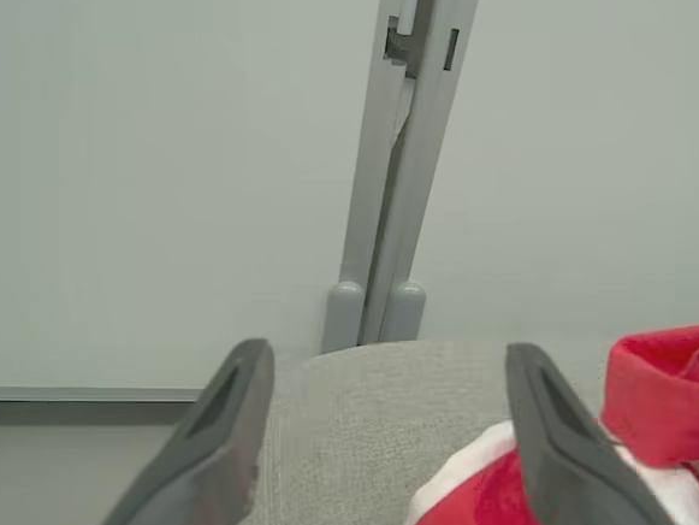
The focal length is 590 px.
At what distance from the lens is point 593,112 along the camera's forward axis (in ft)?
1.839

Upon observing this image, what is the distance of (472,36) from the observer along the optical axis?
0.515 metres

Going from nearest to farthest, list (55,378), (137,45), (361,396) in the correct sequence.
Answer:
1. (361,396)
2. (137,45)
3. (55,378)

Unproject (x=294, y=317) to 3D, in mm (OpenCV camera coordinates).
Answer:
(-58, 58, 626)

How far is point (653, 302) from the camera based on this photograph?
2.251 feet

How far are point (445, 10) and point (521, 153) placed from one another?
151 millimetres

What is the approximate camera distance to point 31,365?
60.8cm

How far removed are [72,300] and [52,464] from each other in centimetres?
19.4

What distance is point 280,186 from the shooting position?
55.5 centimetres

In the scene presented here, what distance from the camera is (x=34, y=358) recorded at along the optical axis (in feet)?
1.980

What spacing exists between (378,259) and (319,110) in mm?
164

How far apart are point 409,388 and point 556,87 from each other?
356 mm

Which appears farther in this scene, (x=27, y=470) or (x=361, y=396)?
(x=27, y=470)

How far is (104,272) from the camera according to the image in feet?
1.868

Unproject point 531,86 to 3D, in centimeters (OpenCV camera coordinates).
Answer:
(16.5, -15.9, 54.1)

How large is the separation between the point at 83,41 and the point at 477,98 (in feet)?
1.078

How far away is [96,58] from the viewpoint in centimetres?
48.0

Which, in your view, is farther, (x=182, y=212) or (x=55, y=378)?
(x=55, y=378)

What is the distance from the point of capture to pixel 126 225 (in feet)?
1.808

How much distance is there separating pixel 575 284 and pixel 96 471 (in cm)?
56.4

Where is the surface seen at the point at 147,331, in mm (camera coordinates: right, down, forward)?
(-207, 72, 608)

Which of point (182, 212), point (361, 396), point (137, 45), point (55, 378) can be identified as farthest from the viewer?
point (55, 378)

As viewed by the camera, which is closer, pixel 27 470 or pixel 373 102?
pixel 373 102
